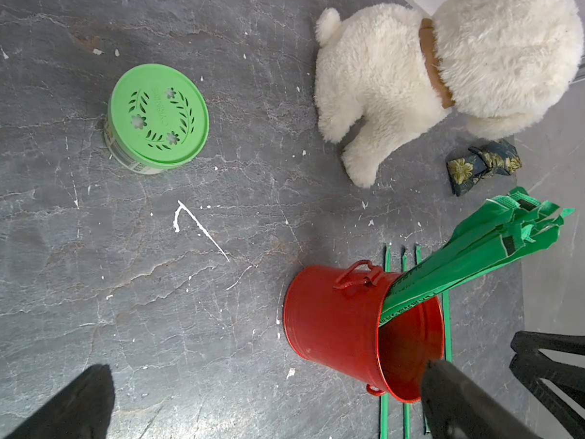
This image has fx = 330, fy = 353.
Looking at a transparency of this image from its reverse side, is the cream plush dog to the left or right?
=> left
Which side of the green-lidded jar, left or right as the camera sees it, would you poke so that it slides farther from the cream plush dog?
=> right
